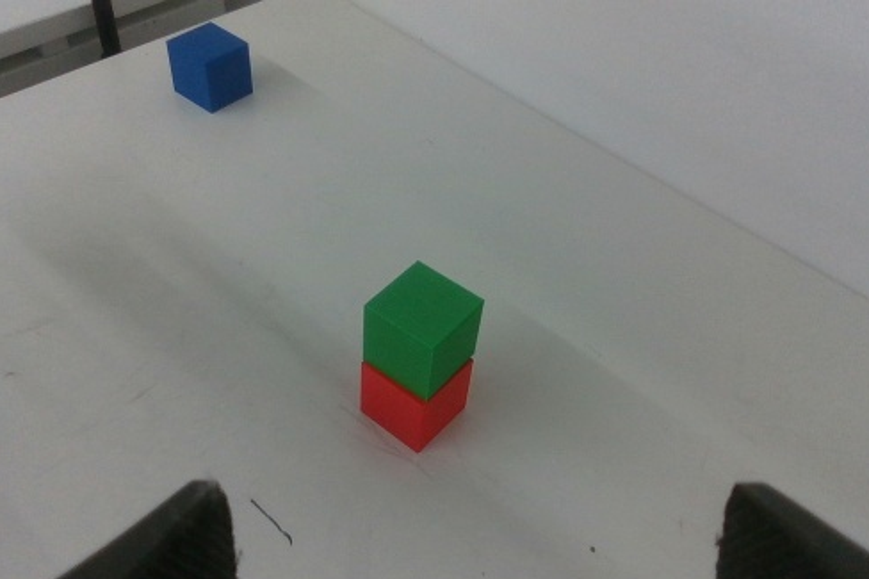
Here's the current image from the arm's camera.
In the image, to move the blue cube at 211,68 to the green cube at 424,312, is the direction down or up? Down
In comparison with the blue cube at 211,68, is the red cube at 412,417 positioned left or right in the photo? Right
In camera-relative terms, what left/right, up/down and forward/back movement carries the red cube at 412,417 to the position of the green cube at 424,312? 0.8 cm to the right, 6.3 cm up and 3.6 cm back
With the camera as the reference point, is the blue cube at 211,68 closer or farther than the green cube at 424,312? Farther
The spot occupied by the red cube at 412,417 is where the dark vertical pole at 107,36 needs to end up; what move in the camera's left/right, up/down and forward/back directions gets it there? 33.1 cm to the right, 36.4 cm down and 37.5 cm back
